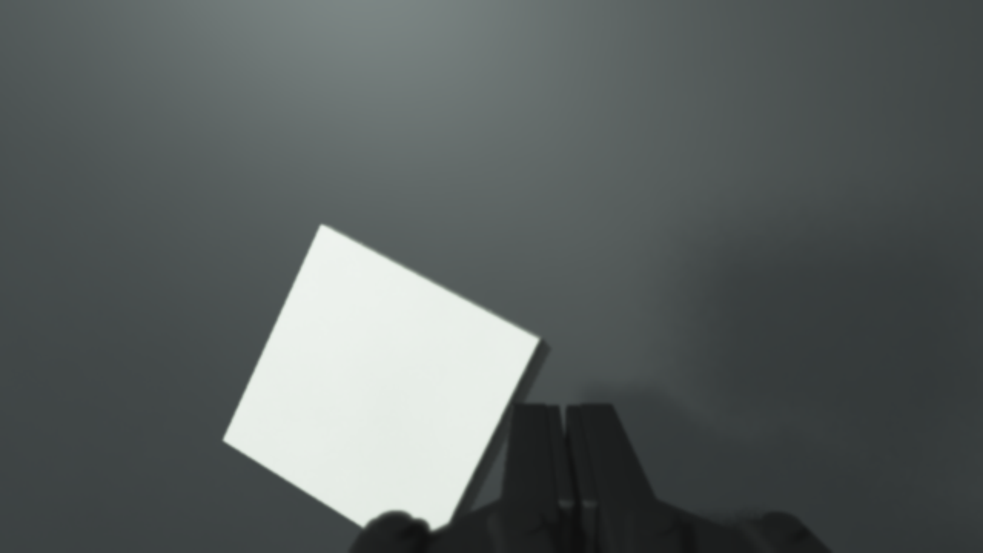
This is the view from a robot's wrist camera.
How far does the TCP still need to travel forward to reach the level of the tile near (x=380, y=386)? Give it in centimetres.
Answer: 5.6
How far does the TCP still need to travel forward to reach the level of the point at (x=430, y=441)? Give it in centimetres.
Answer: 5.0
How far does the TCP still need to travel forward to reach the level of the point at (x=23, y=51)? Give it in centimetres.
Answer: 10.9
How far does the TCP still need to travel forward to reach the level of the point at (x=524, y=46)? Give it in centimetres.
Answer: 7.4
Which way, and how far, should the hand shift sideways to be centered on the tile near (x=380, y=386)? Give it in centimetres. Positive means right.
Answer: -3.9
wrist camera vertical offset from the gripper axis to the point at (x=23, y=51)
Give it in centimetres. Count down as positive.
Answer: -6.3
